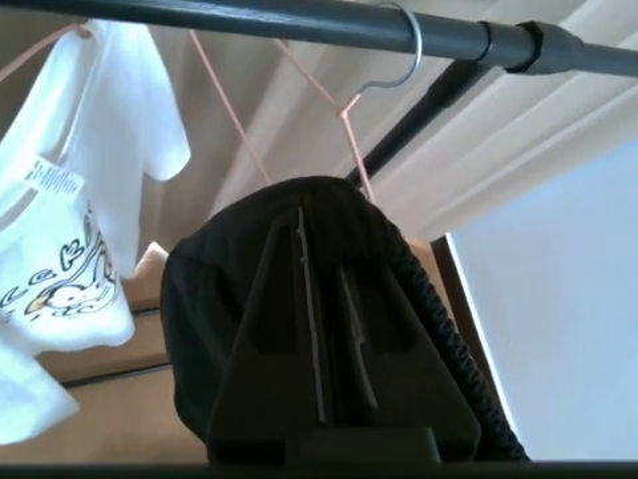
(1) How far off is the spot at (1, 169) from whoever took this picture?
Solution: Approx. 11.2 inches.
(2) What is the distance between the spot at (637, 125) and the spot at (83, 427), measured point to point?
Solution: Approx. 62.1 inches.
(3) Find the depth of the spot at (198, 41).
Solution: Approx. 21.8 inches.
(4) When you look at this picture and think about how far things are from the camera, which would you say is nearer, the spot at (303, 147) or the spot at (566, 397)?
Solution: The spot at (303, 147).
(5) How far is the spot at (83, 427) from where the picture was taken?
Solution: Approx. 43.4 inches.
